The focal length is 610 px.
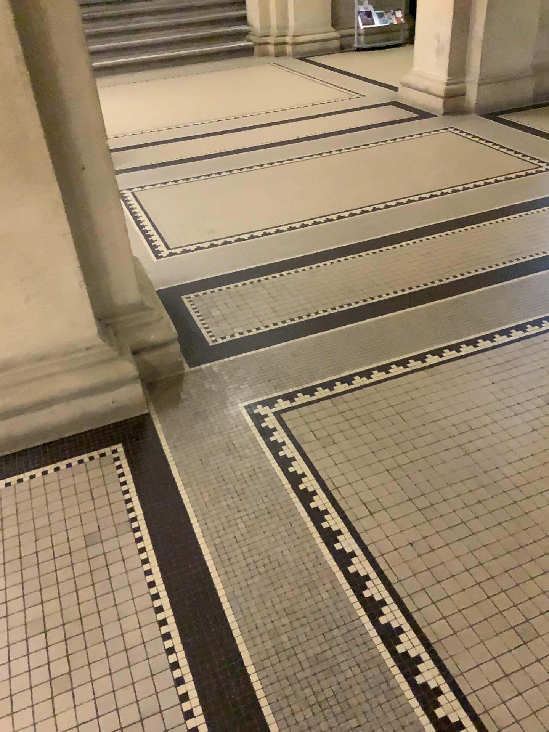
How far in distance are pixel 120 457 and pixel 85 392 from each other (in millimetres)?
267

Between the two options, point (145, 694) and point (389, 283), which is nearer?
point (145, 694)

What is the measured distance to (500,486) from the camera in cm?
182

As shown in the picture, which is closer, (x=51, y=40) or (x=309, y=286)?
(x=51, y=40)

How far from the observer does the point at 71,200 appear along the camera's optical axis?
1980 mm

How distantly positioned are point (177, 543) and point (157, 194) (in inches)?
116

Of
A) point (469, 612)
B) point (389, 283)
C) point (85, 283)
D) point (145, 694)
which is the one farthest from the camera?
point (389, 283)

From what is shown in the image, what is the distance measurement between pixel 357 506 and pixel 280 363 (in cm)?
79

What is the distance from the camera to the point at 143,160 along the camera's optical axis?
4789 mm

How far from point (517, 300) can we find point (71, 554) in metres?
2.08

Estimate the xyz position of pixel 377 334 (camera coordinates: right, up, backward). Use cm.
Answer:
(44, 10, -257)

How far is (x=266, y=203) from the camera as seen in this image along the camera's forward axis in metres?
3.87

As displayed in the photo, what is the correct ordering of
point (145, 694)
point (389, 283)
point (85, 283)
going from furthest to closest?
1. point (389, 283)
2. point (85, 283)
3. point (145, 694)

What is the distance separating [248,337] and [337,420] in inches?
25.9

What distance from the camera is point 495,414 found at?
2078 mm

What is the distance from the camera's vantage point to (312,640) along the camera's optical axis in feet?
4.78

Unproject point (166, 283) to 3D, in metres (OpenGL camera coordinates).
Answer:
(-0.54, 0.38, -3.07)

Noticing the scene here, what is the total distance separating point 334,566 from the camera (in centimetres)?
163

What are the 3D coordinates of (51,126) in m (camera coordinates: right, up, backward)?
(-0.68, 0.71, -1.87)

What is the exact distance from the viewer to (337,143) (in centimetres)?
487

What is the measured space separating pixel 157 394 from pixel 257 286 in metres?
0.91

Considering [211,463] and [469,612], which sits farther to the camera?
[211,463]

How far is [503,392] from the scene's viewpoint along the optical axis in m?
2.17
